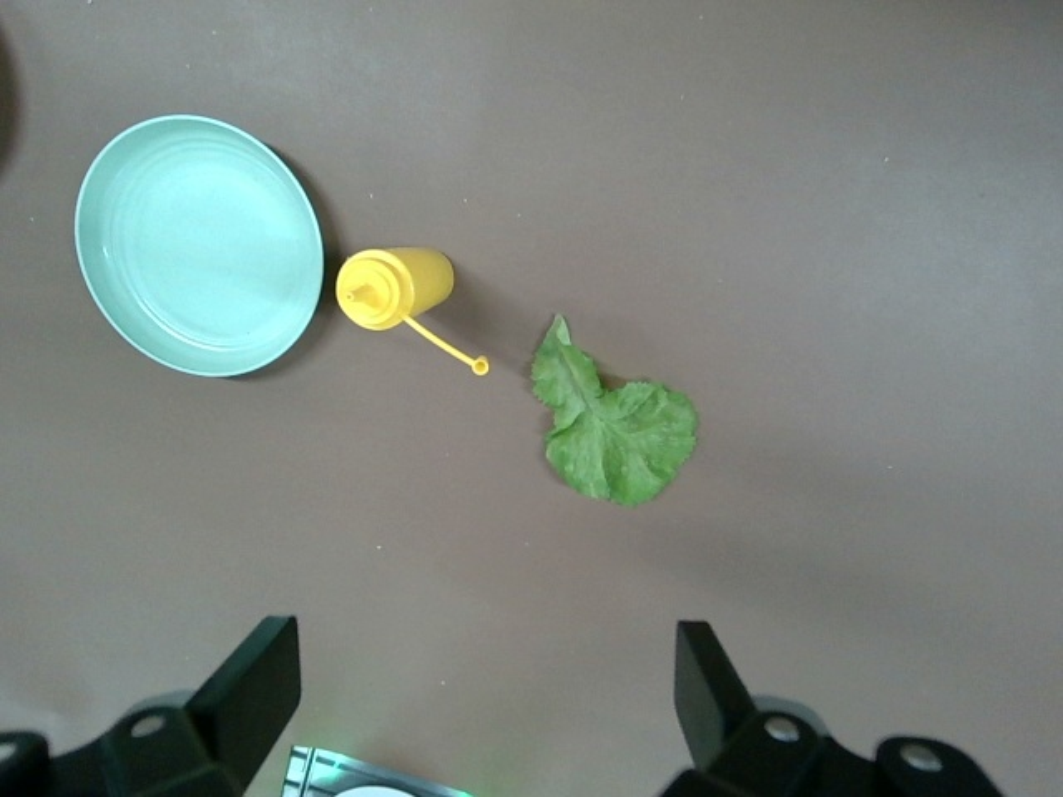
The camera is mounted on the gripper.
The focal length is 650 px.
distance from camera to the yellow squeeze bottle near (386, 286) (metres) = 0.37
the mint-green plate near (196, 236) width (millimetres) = 200
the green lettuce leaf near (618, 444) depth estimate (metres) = 0.53
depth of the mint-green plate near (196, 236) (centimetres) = 51
